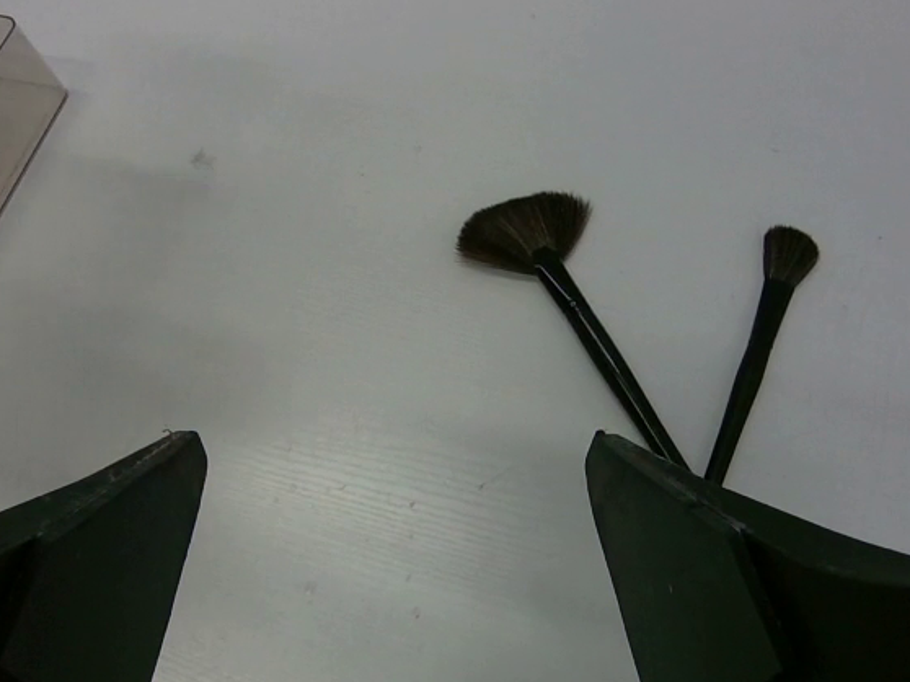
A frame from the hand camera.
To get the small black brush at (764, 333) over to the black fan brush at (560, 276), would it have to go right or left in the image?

left

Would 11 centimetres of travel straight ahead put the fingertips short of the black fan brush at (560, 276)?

Yep

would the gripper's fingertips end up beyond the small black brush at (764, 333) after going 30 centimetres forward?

Yep

